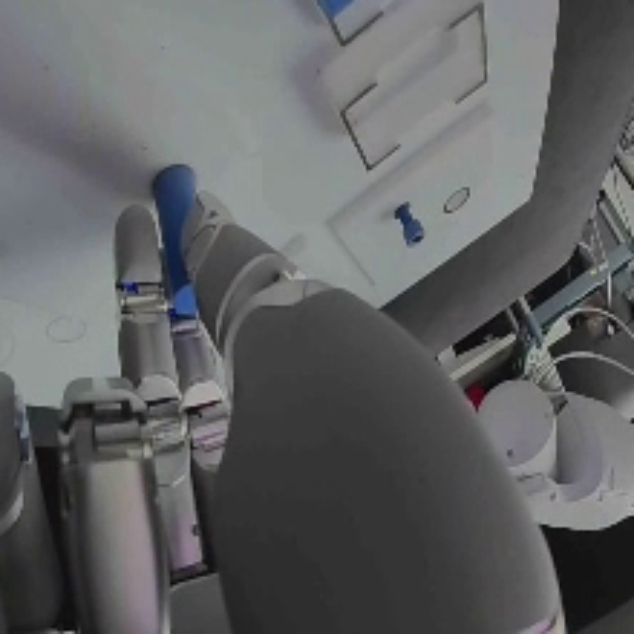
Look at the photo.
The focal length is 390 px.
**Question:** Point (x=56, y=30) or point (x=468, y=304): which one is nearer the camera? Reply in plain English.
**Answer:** When point (x=56, y=30) and point (x=468, y=304) are compared by distance to the camera, the closer is point (x=56, y=30).

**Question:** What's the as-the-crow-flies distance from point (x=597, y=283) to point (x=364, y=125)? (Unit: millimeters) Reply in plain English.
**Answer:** The direct distance between point (x=597, y=283) and point (x=364, y=125) works out to 1457mm.

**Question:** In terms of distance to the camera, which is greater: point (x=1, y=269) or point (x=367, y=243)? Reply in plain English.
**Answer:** For point (x=1, y=269) versus point (x=367, y=243), the deeper object is point (x=367, y=243).

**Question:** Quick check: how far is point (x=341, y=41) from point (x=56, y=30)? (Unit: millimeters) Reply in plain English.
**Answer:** The actual distance between point (x=341, y=41) and point (x=56, y=30) is close to 98mm.

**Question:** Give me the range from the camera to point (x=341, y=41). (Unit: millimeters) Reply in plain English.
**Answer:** Point (x=341, y=41) is at a depth of 132mm.

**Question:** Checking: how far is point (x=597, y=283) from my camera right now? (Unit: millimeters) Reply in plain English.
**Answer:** Point (x=597, y=283) has a depth from the camera of 1214mm.

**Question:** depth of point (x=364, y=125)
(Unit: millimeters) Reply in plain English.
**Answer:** The camera's distance to point (x=364, y=125) comes out to 155mm.

